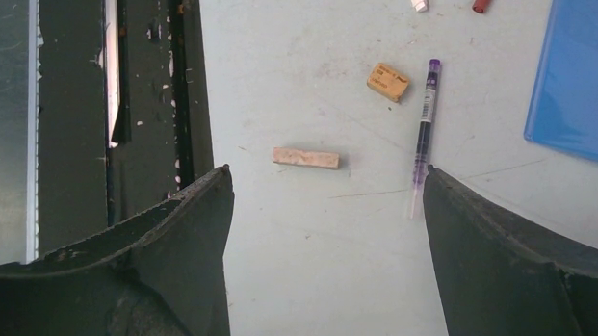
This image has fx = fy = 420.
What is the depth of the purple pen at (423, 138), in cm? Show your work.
Actual size: about 13.9 cm
Endpoints: (413, 217), (435, 59)
Size in pixels = sqrt((435 - 413)^2 + (217 - 59)^2) = 160 px
Depth = focal length * actual size / size in pixels = 420 * 13.9 / 160 = 36.5 cm
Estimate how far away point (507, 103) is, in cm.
36.7
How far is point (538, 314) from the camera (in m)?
0.068
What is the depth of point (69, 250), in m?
0.079
